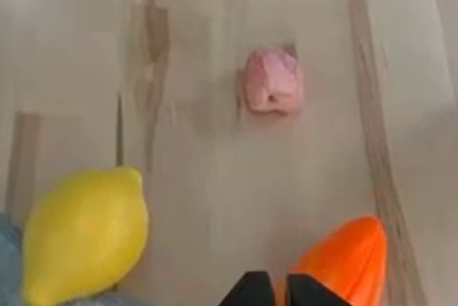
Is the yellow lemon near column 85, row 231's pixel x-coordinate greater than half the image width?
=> no
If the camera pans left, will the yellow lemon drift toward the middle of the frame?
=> yes
